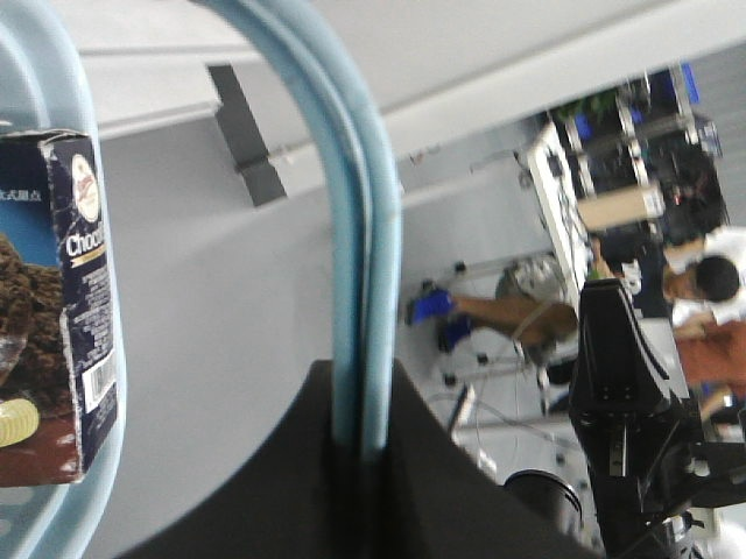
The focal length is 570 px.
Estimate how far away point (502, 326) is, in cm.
208.7
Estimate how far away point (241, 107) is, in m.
1.43
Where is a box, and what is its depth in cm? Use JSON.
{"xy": [58, 379], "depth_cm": 20.5}
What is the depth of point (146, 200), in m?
1.24
